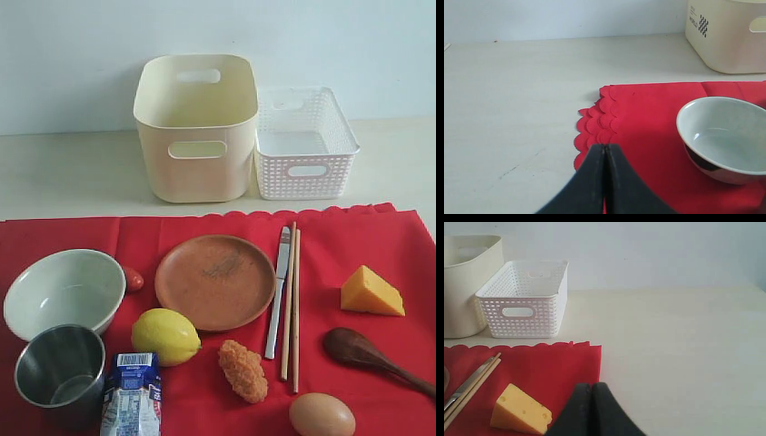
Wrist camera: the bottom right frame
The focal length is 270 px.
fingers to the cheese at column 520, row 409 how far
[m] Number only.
0.232

